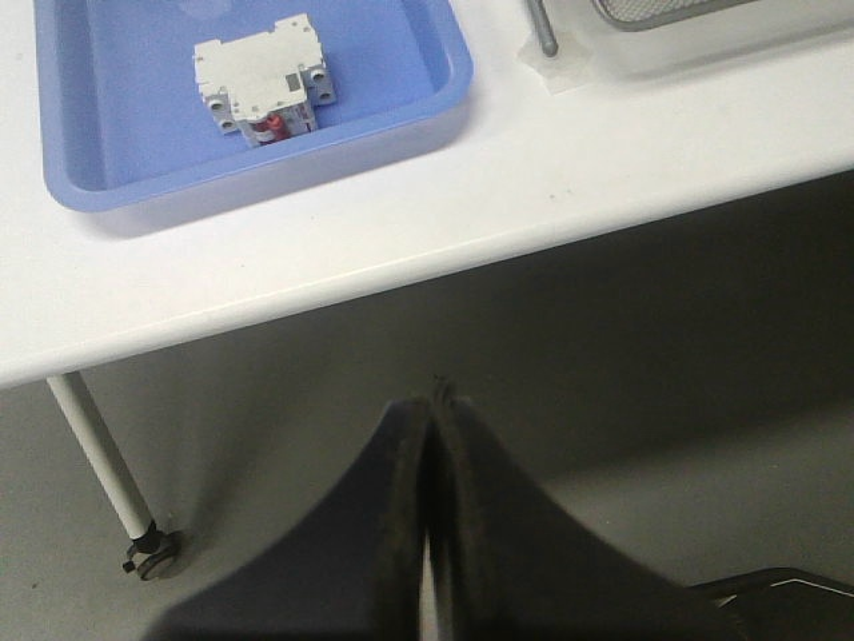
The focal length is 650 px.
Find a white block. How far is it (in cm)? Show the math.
Pixel: (260, 87)
Endpoints: (205, 102), (326, 66)
Size in pixels = √((326 − 205)² + (102 − 66)²) = 126 px
Physical size ≈ 7.4 cm
Depth = focal length × physical size ÷ size in pixels = 650 × 7.4 ÷ 126 = 38.2 cm
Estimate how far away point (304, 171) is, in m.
0.395
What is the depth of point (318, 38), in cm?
39.9
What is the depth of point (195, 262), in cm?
38.4
